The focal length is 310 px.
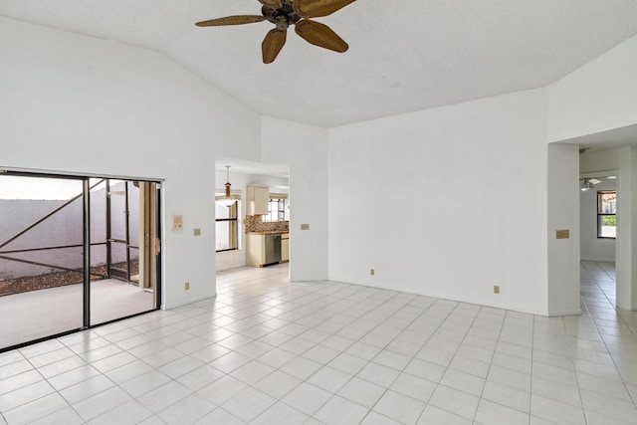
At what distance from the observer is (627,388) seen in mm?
2537

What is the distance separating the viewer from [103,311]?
14.3ft

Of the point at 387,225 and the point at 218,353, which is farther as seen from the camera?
the point at 387,225

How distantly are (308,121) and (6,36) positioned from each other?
4.19 metres

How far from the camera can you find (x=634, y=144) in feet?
14.1

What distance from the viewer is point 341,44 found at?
253 cm

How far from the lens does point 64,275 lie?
3.90m

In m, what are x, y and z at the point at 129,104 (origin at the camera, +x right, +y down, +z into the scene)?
(-2.45, -1.41, 3.98)

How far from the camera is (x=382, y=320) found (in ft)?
13.4

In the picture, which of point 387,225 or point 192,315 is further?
point 387,225

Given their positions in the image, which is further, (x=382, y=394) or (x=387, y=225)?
(x=387, y=225)

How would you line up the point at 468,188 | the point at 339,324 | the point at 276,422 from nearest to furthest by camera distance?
the point at 276,422
the point at 339,324
the point at 468,188

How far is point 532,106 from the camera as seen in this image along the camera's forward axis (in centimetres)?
425

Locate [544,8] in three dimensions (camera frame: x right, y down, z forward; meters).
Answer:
(2.04, -1.84, 2.76)

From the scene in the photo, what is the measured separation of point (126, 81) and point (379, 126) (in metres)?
4.04

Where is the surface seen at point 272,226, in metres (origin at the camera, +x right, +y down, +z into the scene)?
(-1.32, 0.40, 8.70)

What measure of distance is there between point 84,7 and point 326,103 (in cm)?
322

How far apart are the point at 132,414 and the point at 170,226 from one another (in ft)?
8.98

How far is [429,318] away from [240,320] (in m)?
2.57

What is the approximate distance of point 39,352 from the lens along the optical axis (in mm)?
3186

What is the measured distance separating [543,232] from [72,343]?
6.04 meters

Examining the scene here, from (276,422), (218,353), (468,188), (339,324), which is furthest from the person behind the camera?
(468,188)

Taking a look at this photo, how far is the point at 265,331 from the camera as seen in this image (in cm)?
373
